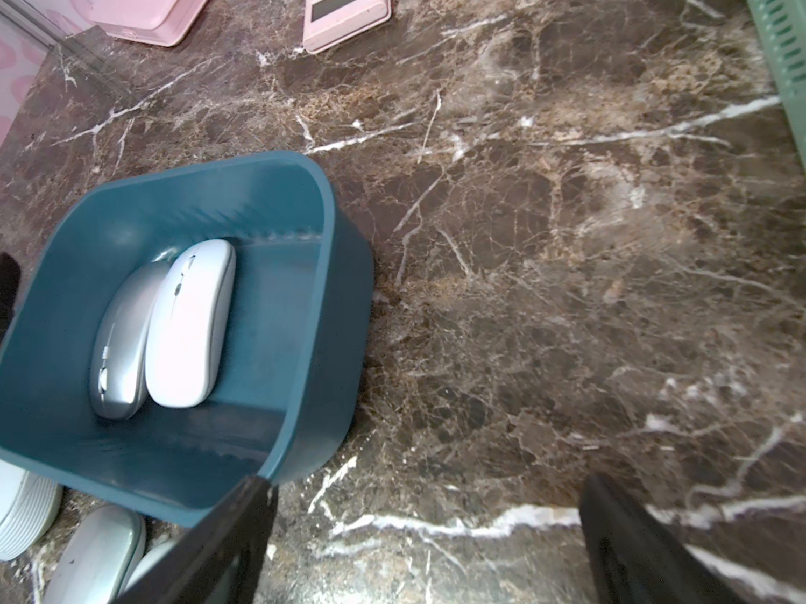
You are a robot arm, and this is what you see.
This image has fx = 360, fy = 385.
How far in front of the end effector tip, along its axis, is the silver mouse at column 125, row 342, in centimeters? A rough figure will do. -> 15 centimeters
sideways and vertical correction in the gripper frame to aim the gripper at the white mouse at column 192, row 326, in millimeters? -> left by 152 millimeters and down by 38 millimeters
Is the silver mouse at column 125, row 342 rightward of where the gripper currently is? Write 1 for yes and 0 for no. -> 0
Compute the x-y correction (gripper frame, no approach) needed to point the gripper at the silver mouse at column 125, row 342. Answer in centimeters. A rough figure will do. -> left by 21 centimeters and down by 6 centimeters
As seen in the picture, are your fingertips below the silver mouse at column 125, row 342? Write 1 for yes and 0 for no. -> 1
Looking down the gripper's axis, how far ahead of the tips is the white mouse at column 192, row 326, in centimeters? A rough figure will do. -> 14 centimeters
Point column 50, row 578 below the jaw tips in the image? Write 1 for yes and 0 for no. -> 1
